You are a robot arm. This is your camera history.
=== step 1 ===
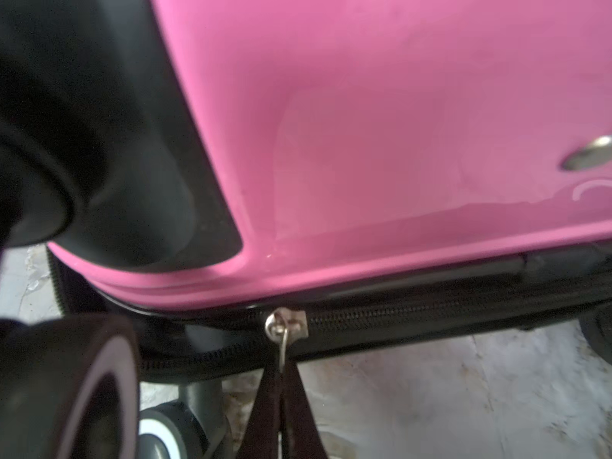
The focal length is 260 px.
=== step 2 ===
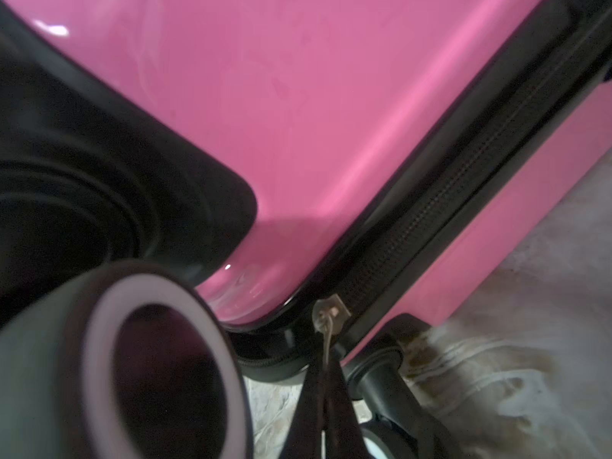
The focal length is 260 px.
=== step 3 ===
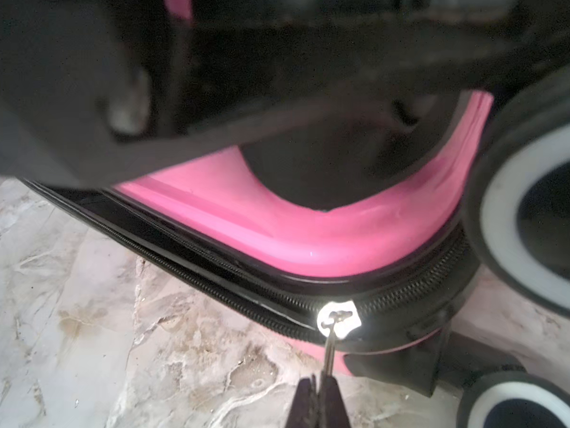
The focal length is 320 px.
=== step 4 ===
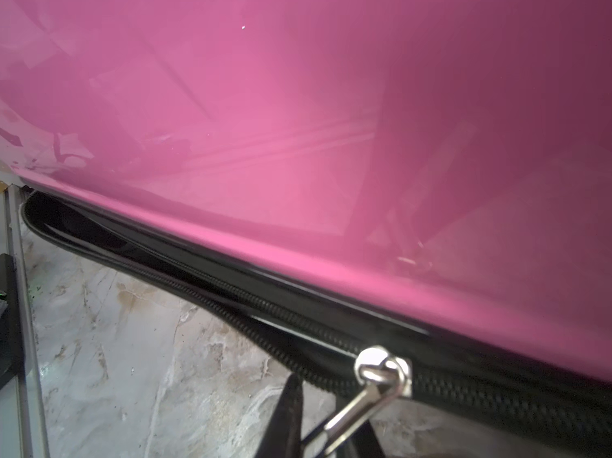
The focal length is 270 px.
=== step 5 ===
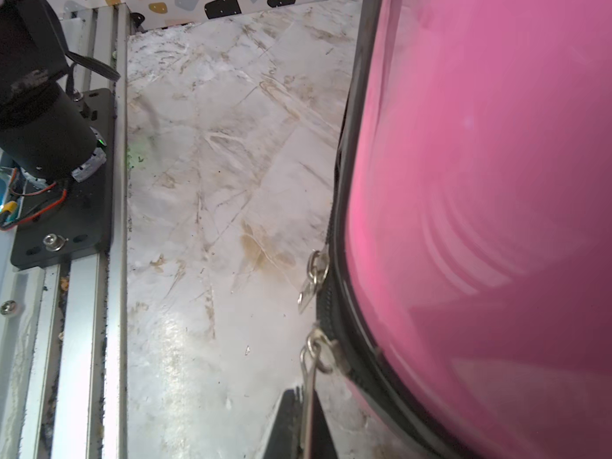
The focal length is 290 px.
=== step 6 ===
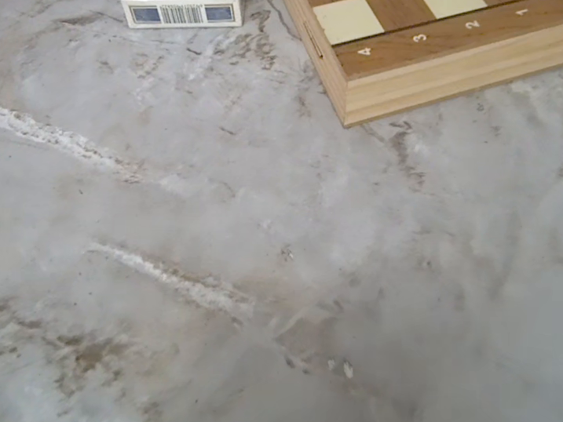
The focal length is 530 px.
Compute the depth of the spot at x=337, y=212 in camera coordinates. 0.211 m.
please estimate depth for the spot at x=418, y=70 0.218 m.
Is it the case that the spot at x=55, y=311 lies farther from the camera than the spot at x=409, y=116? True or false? False.
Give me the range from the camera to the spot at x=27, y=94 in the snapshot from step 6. 0.254 m.
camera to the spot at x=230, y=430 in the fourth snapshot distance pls 0.187 m.
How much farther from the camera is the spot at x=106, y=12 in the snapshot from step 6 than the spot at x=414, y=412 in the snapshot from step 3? 0.102 m.
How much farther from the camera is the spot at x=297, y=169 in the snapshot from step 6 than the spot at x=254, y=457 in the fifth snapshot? 0.055 m.
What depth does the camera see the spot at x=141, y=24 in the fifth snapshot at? 0.479 m.
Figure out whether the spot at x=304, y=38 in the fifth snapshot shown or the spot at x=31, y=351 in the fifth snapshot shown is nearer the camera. The spot at x=31, y=351 in the fifth snapshot shown.
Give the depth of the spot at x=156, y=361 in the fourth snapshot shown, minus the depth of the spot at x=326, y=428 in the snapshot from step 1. 0.057 m.
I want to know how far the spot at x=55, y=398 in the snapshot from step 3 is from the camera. 0.272 m.
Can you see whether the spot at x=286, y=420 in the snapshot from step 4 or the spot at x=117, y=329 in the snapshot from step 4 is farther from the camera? The spot at x=117, y=329 in the snapshot from step 4.
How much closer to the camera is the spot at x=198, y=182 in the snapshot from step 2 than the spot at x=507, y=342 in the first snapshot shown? 0.147 m.
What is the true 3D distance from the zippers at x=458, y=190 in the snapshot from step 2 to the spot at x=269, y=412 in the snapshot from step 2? 0.250 m.
